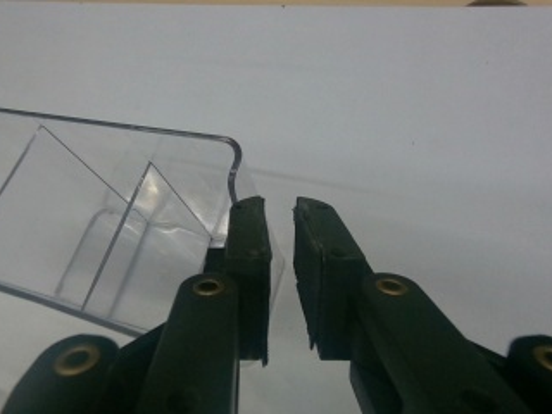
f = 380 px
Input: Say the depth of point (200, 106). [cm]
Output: approximately 25.3 centimeters
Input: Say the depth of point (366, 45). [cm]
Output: approximately 25.0 centimeters
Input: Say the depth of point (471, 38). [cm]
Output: approximately 23.8 centimeters
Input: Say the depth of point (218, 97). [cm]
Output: approximately 25.4 centimeters
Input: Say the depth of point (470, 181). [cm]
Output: approximately 20.0 centimeters
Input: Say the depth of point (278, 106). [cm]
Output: approximately 24.1 centimeters
